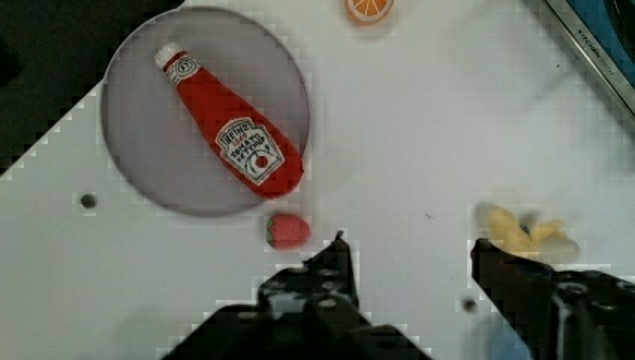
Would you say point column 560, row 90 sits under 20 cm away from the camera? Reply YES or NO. NO
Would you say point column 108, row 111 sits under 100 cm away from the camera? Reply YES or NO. YES
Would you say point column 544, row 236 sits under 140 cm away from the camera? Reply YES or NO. YES
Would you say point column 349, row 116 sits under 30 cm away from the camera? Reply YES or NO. NO
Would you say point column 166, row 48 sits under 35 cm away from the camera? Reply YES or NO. NO
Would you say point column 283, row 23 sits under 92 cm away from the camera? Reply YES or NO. YES
